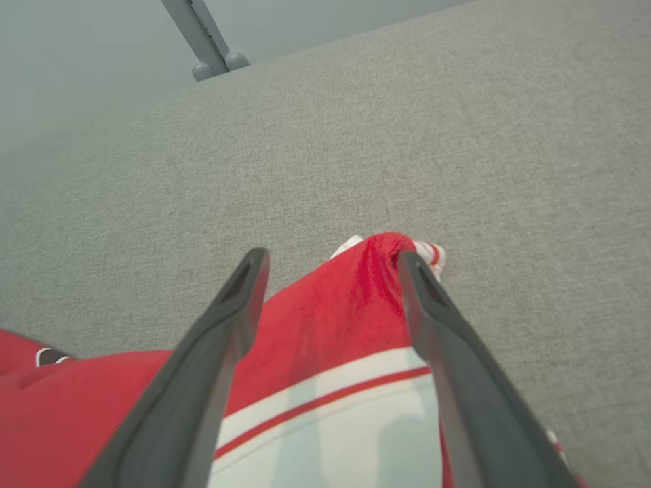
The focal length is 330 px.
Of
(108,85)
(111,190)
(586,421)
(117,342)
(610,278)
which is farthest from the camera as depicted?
(108,85)

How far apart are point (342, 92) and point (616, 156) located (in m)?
0.189

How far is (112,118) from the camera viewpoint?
1.201ft

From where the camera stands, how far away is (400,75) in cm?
25.8

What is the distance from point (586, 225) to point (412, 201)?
0.288 feet

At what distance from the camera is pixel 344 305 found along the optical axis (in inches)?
6.10

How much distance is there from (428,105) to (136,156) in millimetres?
250

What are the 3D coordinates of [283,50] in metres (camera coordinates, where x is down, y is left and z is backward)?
(-0.359, 0.078, -0.609)

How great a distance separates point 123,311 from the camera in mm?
209

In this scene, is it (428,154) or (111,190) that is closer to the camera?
(428,154)

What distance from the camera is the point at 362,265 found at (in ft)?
0.515

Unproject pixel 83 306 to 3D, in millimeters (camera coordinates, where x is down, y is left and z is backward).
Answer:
(41, 160, -221)

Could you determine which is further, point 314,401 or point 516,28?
point 516,28

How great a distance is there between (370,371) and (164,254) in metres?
0.159

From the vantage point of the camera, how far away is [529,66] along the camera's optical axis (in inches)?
8.92

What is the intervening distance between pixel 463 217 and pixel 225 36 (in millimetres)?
597

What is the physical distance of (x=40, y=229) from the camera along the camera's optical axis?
281 millimetres

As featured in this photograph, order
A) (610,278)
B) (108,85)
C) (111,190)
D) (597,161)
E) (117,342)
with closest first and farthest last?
(610,278), (597,161), (117,342), (111,190), (108,85)

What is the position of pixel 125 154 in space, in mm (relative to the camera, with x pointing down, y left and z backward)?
(-83, 184, -306)

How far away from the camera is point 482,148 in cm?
19.9

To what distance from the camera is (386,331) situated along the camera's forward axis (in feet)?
0.478

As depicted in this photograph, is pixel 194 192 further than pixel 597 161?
Yes

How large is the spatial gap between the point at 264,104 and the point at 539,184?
222mm
